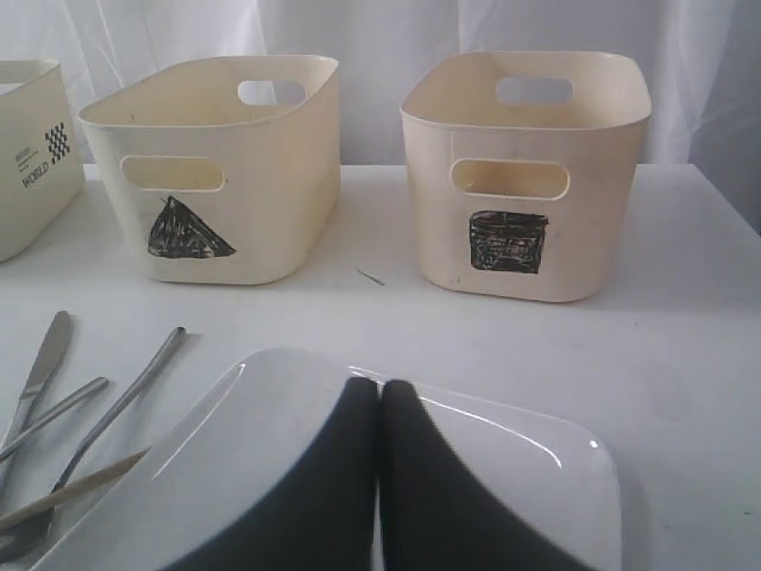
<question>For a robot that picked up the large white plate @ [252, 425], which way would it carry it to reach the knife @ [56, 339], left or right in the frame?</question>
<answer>left</answer>
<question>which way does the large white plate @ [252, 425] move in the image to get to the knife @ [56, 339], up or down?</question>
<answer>up</answer>
